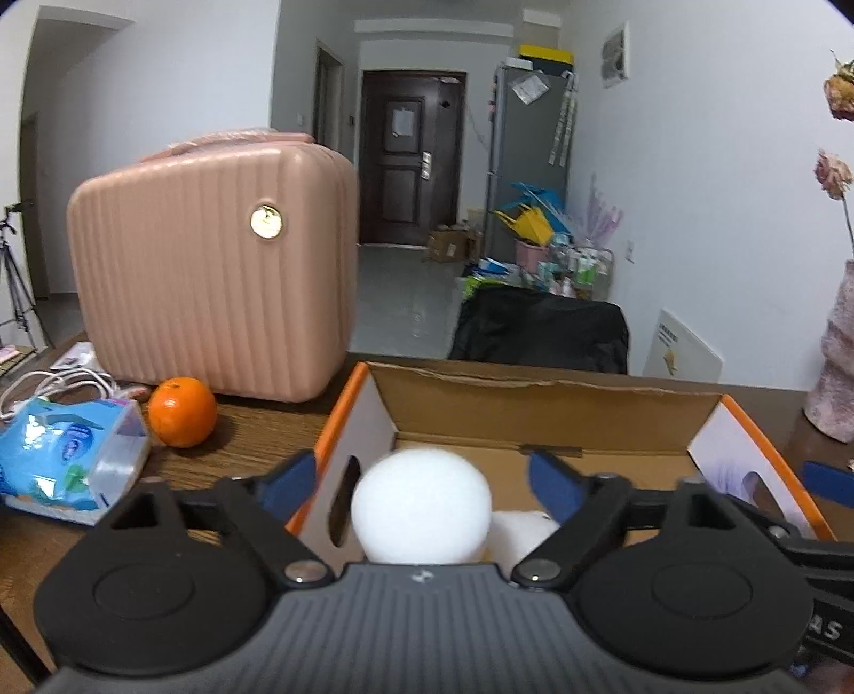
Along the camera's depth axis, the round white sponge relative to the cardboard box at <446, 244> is closer.
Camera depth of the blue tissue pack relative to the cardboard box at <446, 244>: closer.
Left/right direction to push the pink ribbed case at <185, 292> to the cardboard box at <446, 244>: right.
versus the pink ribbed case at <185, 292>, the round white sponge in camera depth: closer
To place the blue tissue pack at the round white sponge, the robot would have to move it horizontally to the right in the image.
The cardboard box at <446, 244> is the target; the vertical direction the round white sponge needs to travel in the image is up.
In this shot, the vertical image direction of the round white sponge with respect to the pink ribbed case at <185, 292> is down.
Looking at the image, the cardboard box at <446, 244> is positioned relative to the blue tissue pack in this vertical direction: up.
